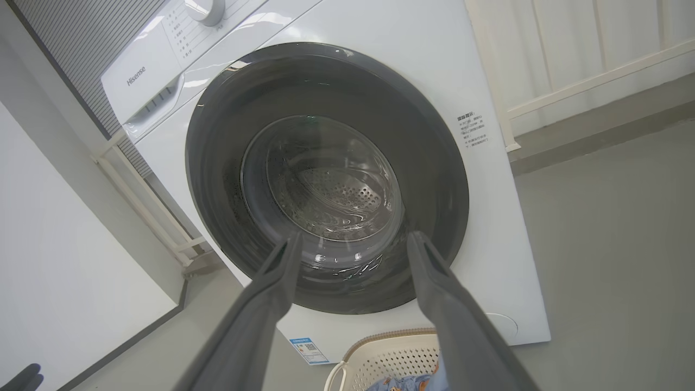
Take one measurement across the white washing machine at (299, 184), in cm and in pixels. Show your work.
Actual span: about 58.9 cm
Edge pixels: (186, 213), (501, 135)
Apparent span = sqrt((501 - 186)^2 + (213 - 135)^2) = 325 px
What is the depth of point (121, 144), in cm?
166.1
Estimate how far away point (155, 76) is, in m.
0.443
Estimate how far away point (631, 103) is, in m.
1.006
